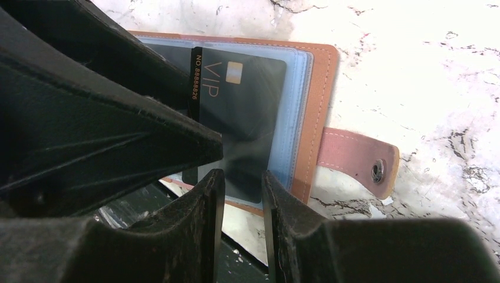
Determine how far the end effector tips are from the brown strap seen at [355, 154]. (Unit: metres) Approx. 0.062m
